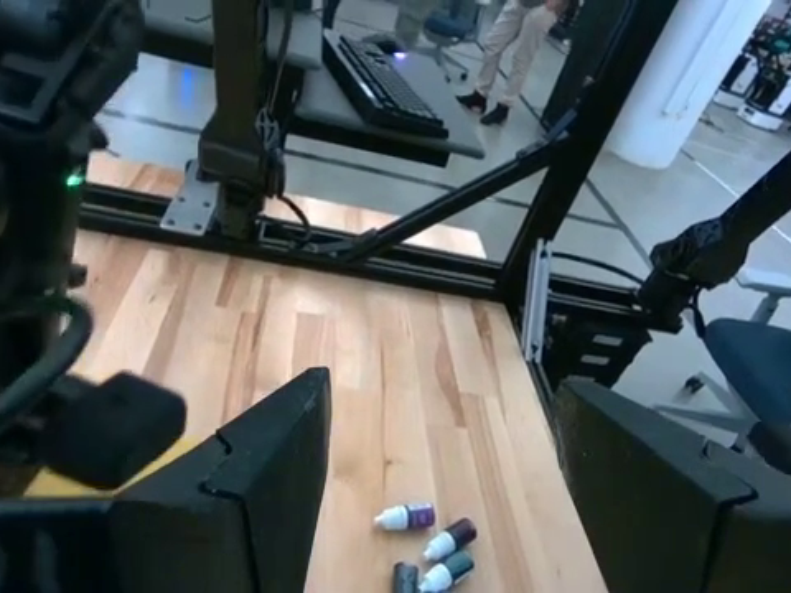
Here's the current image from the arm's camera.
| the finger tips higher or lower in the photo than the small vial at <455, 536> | higher |
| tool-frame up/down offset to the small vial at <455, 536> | down: 26 cm |
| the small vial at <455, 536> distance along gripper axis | 23 cm |
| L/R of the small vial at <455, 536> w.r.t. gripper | right |
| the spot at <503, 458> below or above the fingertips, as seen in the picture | below |
